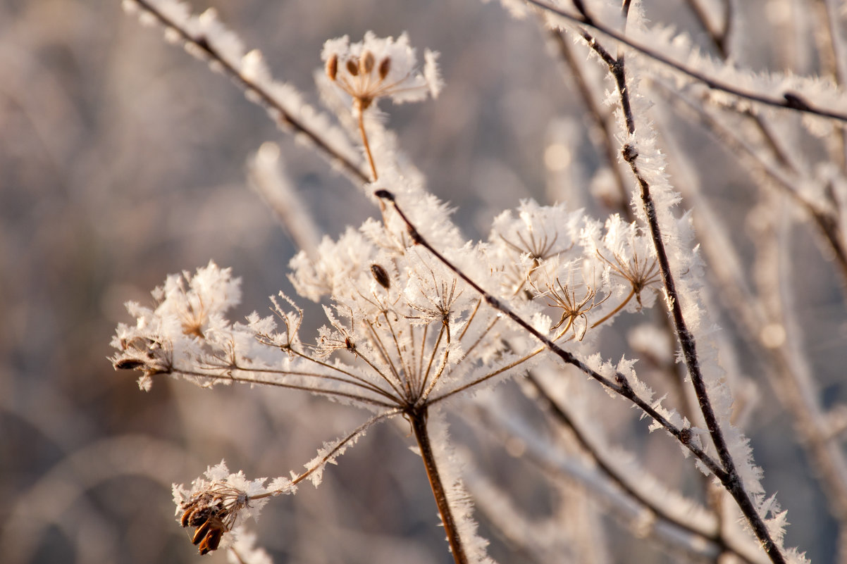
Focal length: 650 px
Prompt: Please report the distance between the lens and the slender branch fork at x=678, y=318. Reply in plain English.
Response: About 12.4 cm.

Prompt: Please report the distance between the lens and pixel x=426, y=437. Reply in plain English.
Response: About 14.9 cm.

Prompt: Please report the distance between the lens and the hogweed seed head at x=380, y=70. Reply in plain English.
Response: About 16.1 cm.

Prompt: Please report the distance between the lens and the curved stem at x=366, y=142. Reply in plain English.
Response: About 15.9 cm.

